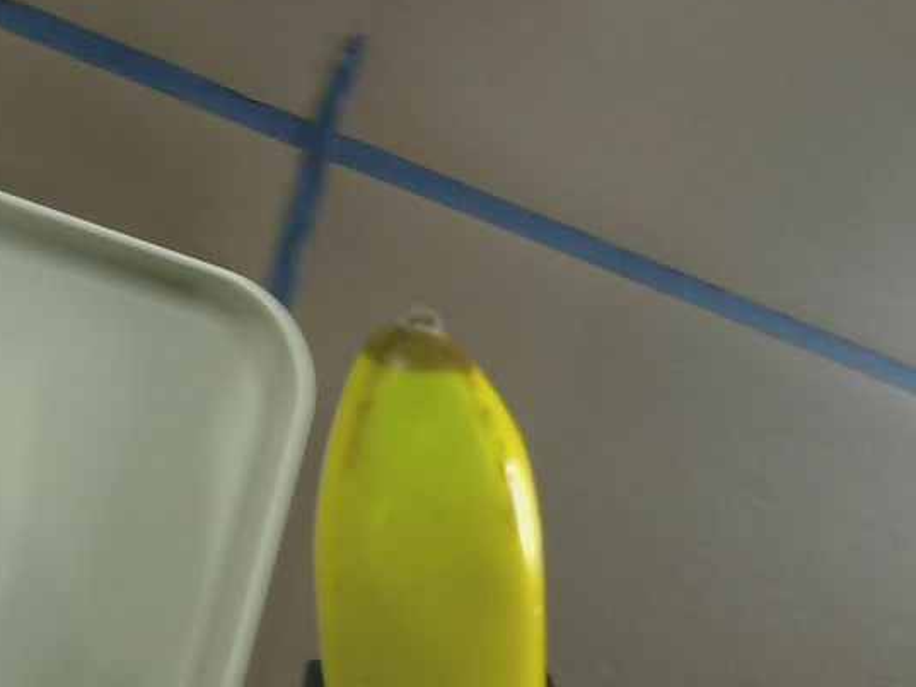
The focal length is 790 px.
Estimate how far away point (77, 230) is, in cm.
22.6
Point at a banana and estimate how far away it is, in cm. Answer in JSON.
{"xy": [429, 558], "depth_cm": 12.6}
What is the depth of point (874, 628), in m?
0.302
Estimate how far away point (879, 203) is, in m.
0.321
